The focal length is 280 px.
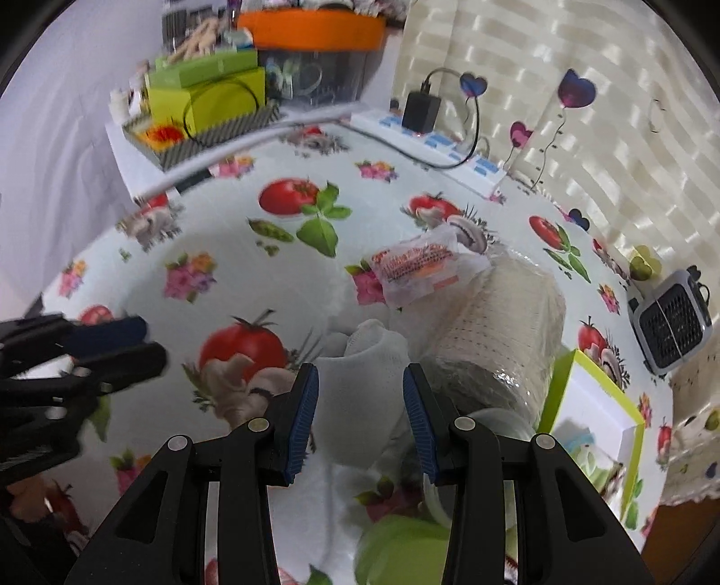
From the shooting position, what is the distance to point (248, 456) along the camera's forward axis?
6.3 centimetres

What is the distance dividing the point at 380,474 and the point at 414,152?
395mm

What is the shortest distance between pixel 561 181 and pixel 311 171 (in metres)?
0.400

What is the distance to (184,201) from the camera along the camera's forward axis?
0.858ft

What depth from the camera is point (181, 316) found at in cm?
19.0

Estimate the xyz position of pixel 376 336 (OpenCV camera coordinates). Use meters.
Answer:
(0.010, 0.019, 0.150)

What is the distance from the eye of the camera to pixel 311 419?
9.7 centimetres

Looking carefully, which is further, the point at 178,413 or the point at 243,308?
the point at 243,308

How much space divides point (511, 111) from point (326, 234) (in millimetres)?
381

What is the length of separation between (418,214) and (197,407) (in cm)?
27.7

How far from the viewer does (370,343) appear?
0.483ft

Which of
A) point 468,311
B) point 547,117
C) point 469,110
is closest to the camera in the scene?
point 468,311

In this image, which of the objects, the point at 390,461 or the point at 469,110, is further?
the point at 469,110

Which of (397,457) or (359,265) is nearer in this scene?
(397,457)

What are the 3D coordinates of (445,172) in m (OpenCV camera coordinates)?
(0.124, -0.183, 0.349)

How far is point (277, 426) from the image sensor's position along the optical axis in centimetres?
7.9

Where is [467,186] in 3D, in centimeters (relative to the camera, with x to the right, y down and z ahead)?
(15.2, -16.1, 34.2)

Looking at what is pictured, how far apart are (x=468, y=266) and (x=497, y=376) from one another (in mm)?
91

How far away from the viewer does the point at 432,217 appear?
0.290 m

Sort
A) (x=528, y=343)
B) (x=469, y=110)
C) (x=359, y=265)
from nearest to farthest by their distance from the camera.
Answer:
1. (x=528, y=343)
2. (x=359, y=265)
3. (x=469, y=110)

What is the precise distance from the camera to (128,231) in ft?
0.754

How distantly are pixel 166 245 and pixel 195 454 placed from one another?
238 millimetres

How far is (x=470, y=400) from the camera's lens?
0.450 feet
